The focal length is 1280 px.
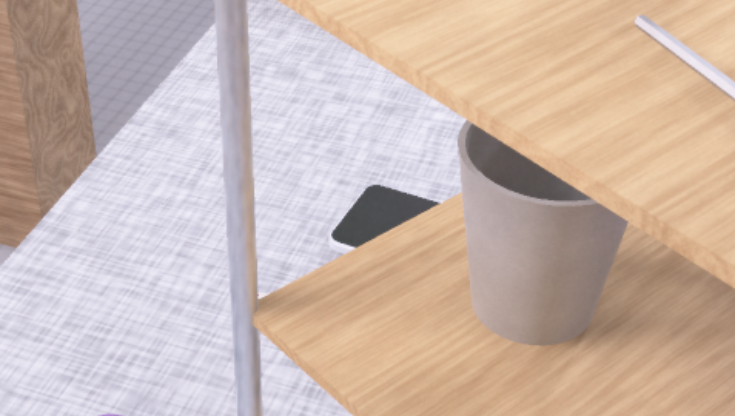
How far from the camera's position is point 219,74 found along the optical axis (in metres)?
0.481

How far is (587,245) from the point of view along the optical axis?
0.504 m

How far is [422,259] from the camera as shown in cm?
58.8

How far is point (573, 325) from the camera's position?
542 millimetres

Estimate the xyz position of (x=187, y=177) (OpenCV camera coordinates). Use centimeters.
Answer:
(-13.1, -2.2, 92.7)

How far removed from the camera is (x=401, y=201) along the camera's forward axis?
89.8cm

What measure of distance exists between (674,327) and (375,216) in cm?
35.3

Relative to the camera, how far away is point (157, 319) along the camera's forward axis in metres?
0.809

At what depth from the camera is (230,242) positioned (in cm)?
53.1

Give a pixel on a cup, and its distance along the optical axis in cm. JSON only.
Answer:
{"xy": [530, 244], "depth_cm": 50.2}

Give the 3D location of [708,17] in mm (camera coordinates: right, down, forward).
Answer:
(112, -63, 424)

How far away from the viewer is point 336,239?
0.863 meters

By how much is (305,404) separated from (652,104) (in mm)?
419
